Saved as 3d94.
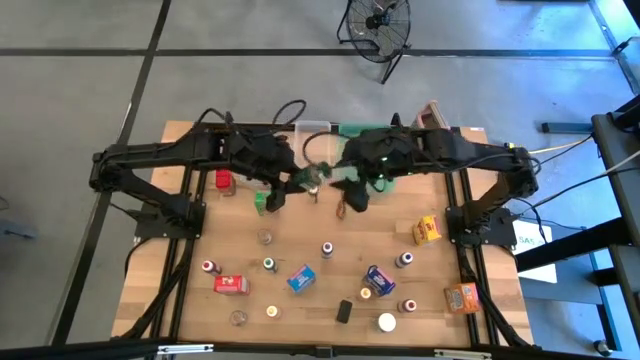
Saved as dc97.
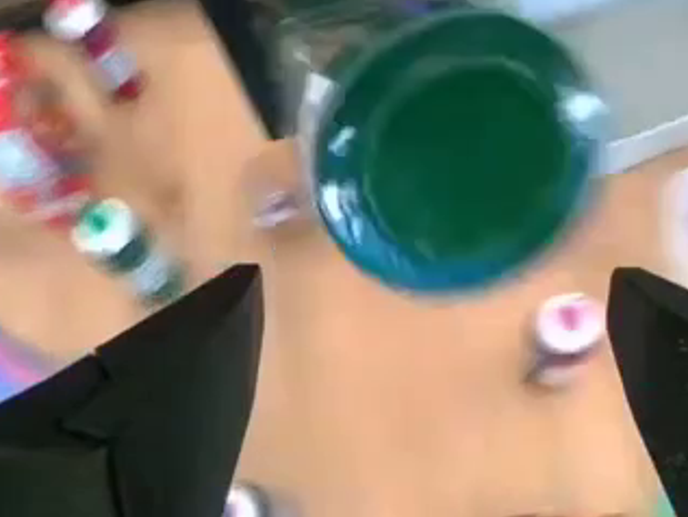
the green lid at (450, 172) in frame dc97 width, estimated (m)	0.044
